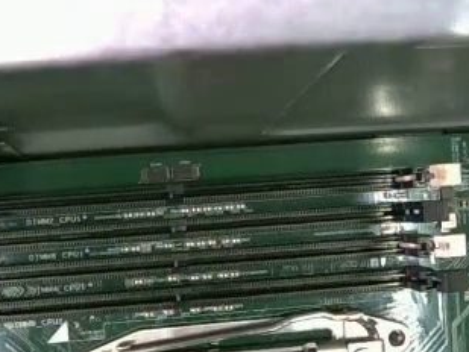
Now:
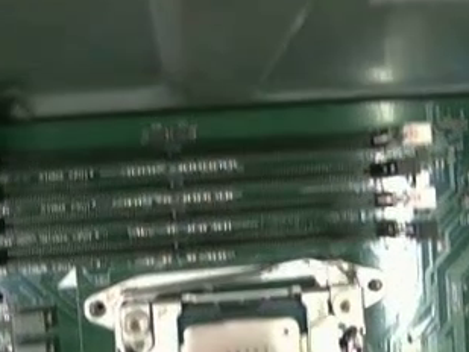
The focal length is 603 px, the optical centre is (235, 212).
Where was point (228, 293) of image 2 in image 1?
[235, 350]
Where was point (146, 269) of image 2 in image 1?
[145, 323]
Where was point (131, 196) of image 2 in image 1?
[128, 243]
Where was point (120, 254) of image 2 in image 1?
[116, 306]
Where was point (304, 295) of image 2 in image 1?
[319, 350]
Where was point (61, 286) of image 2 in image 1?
[51, 341]
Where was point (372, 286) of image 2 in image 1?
[394, 339]
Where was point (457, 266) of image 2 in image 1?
out of view
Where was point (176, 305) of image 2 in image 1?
out of view
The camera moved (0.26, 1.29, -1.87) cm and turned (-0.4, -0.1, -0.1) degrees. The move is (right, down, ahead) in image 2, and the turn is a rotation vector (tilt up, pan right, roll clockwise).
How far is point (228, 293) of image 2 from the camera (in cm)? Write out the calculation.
In image 1: (235, 350)
Lens distortion: small
Without the rotation = (235, 350) rotated by (0.4, 0.1, 0.1) degrees = (236, 346)
Disparity in y = 346 - 293 = 53 px
Pixels from centre = 346 - 212 = 134 px
Depth = (focal length * move down - pixels from centre * move ahead) / disparity = (603 * 1.29 - 134 * (-1.87)) / 53 = (777.87 - (-250.58)) / 53 = 1028.45 / 53 = 19.4 cm
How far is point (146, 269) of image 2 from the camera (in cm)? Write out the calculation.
In image 1: (145, 323)
Lens distortion: small
Without the rotation = (145, 323) rotated by (0.4, 0.1, 0.1) degrees = (146, 318)
Disparity in y = 318 - 269 = 49 px
Pixels from centre = 318 - 212 = 106 px
Depth = (focal length * move down - pixels from centre * move ahead) / disparity = (603 * 1.29 - 106 * (-1.87)) / 49 = (777.87 - (-198.22)) / 49 = 976.09 / 49 = 19.9 cm
